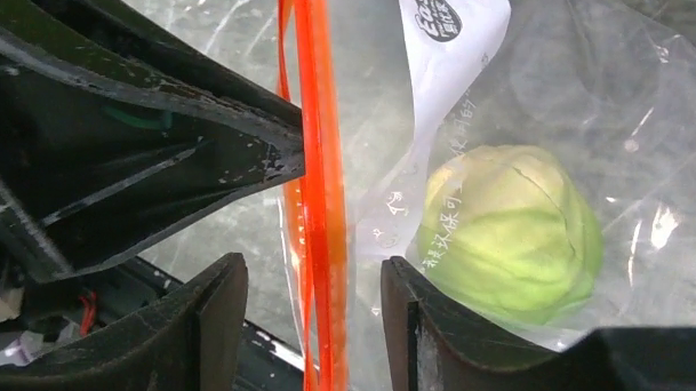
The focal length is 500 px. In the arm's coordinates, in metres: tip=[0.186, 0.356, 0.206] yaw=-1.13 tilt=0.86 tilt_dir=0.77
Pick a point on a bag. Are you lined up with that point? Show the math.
Bag: pixel (533, 124)
Going straight down, the gripper lands at: (318, 264)
Offset right in the image ≈ 0.065 m
Offset up in the image ≈ 0.056 m
Image right, in the arm's axes = (cos(yaw), sin(yaw)) = (cos(-1.13), sin(-1.13)) = (0.427, -0.904)
Image up, in the arm's axes = (-sin(yaw), cos(yaw)) = (0.904, 0.427)
Move = offset right × image right + offset up × image up = 0.065 × (0.427, -0.904) + 0.056 × (0.904, 0.427) = (0.078, -0.035) m
New position = tip + move = (0.186, 0.356) + (0.078, -0.035) = (0.264, 0.321) m
Distance to move = √(0.078² + (-0.035)²) = 0.085 m
Lined up (within 0.02 m)? 0.085 ≥ 0.02, so no
